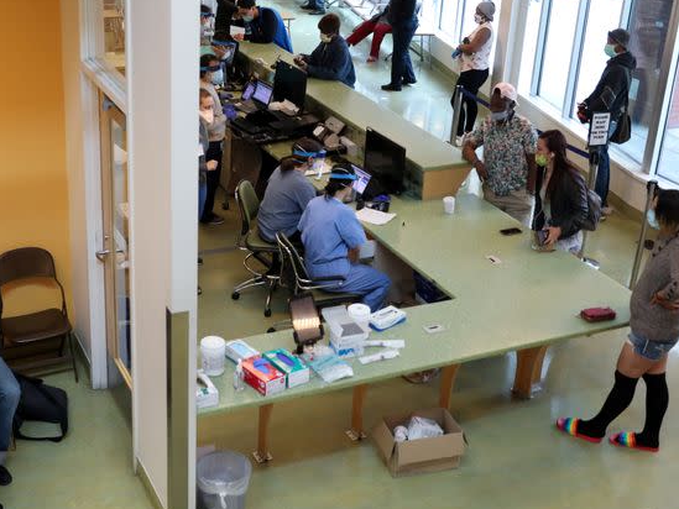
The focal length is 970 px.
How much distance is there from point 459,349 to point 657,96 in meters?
5.00

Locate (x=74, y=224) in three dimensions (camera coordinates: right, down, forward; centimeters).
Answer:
(-175, -20, 636)

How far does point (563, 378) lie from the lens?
22.3ft

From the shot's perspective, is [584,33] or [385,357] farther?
[584,33]

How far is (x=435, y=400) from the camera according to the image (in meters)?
6.42

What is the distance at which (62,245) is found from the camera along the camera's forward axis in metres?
6.56

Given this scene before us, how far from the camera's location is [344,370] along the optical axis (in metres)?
5.16

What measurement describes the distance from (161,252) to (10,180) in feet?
6.99

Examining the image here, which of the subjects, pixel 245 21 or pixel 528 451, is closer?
pixel 528 451

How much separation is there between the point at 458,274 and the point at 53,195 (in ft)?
8.95

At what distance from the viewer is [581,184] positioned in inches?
269

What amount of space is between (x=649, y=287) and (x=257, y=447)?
245cm

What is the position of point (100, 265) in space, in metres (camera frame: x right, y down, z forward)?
(-1.50, 0.07, 6.09)

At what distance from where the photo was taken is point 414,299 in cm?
739

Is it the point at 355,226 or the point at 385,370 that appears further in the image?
the point at 355,226

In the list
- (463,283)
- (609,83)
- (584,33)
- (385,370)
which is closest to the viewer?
(385,370)

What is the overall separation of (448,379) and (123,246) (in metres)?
2.12

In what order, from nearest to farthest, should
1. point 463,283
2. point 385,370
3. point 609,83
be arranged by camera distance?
point 385,370 → point 463,283 → point 609,83

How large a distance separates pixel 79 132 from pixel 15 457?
197cm

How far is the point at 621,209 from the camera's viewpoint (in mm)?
9729

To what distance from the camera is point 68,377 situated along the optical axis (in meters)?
6.45

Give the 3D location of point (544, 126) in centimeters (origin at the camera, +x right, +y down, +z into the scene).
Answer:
(236, -147, 1120)

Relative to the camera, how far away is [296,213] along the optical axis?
7.27m
